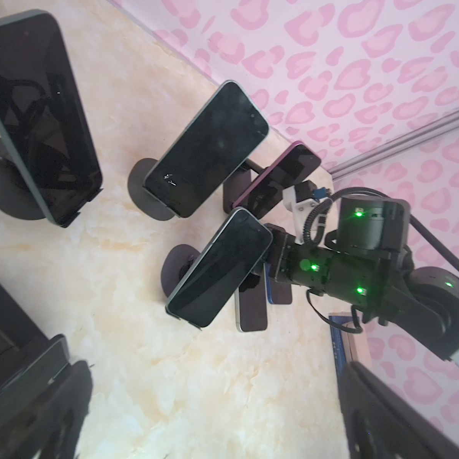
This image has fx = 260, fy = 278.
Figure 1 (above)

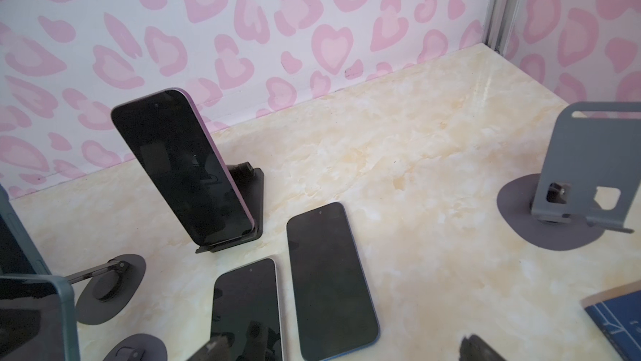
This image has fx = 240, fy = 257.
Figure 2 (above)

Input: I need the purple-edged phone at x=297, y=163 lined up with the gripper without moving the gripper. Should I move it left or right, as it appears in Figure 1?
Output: Left.
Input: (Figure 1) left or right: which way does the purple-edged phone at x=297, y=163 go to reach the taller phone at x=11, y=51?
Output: Left.
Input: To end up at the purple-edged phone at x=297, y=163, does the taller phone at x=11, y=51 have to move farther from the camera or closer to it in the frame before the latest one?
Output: Farther.
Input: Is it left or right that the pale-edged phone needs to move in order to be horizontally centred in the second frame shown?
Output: Right.
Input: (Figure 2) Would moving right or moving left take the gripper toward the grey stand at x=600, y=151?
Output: Right.
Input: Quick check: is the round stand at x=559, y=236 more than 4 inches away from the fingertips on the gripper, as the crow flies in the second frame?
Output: Yes.
